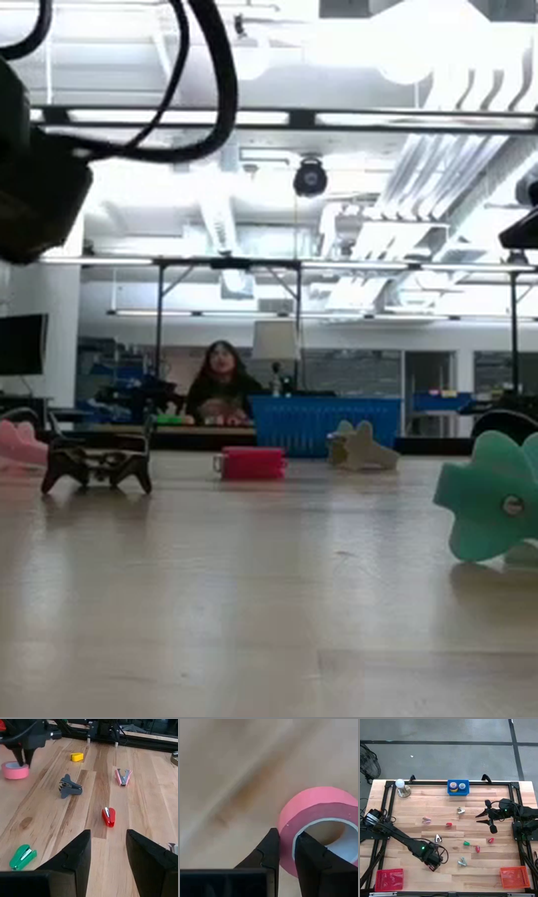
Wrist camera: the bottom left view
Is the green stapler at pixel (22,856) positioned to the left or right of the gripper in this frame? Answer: left
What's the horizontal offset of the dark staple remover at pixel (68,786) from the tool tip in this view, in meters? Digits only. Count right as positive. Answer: -0.070
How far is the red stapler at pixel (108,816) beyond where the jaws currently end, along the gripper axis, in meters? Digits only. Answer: 0.192
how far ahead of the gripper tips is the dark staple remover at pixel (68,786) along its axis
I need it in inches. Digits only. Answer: 10.1
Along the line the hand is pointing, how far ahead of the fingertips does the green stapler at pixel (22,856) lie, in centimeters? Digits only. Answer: 9.7
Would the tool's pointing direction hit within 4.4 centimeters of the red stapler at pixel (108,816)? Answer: no
